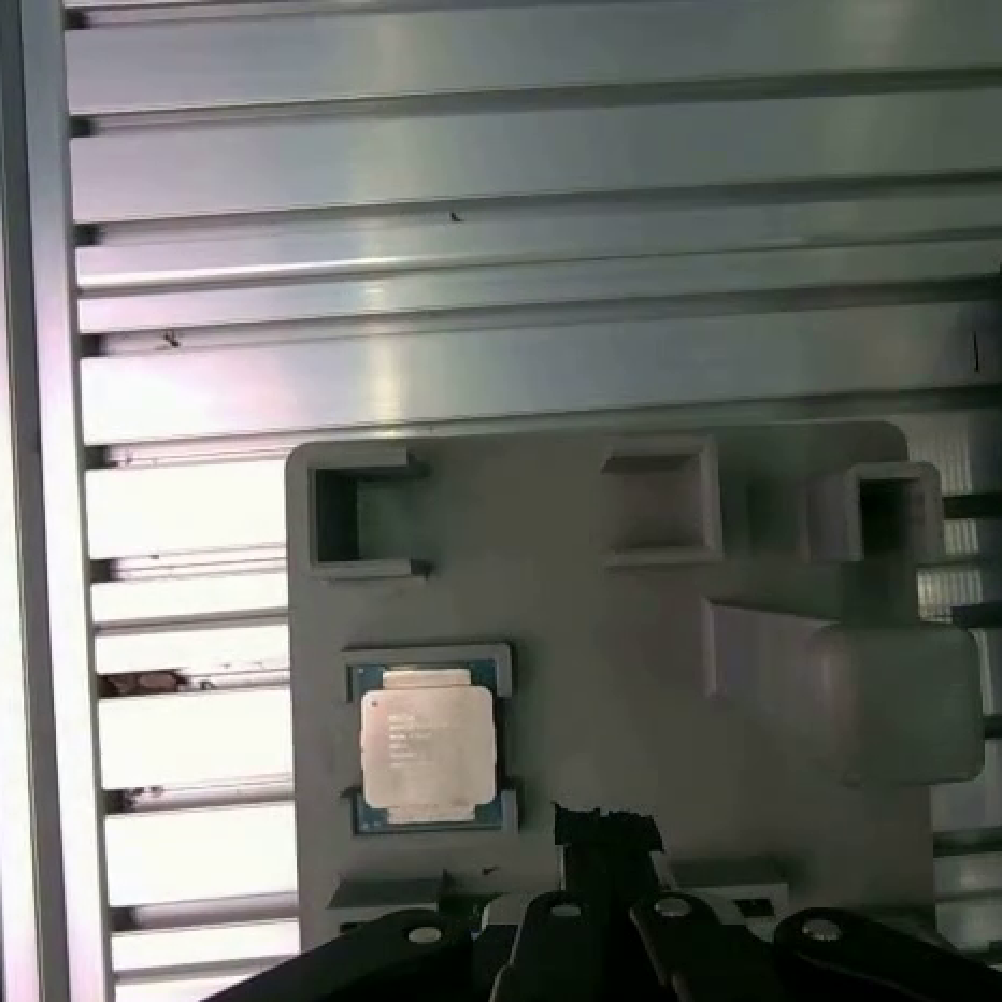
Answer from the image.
how wide the small square silver-topped cpu at <428, 738> is?
1) 9.3 centimetres 2) 4.3 centimetres
Answer: 2
If I'm looking through this camera, how far away is the small square silver-topped cpu at <428, 738>?
1) 8.1 centimetres 2) 14.9 centimetres 3) 27.4 centimetres
Answer: 3
